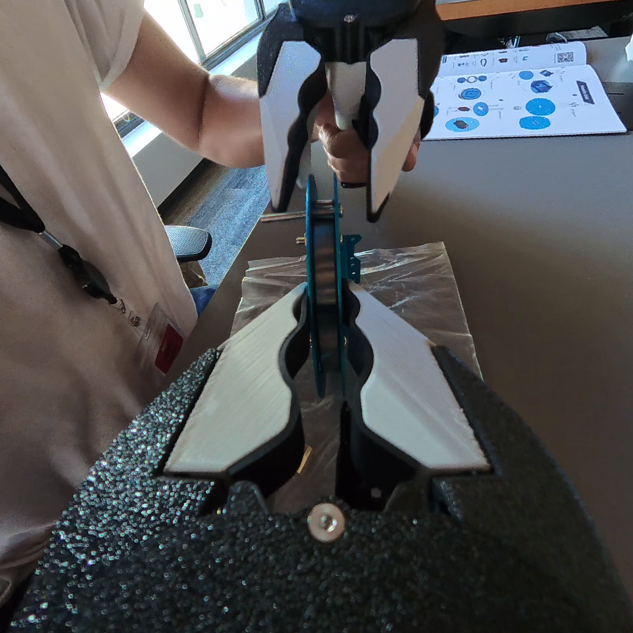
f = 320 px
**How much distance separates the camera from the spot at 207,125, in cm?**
~38.6cm.

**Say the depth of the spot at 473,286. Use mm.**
~241mm.

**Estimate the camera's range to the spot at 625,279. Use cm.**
~21.9cm.

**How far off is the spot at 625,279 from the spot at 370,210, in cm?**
~21.0cm.

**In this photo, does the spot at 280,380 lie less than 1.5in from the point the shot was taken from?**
No.

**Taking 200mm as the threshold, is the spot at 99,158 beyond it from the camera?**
Yes.

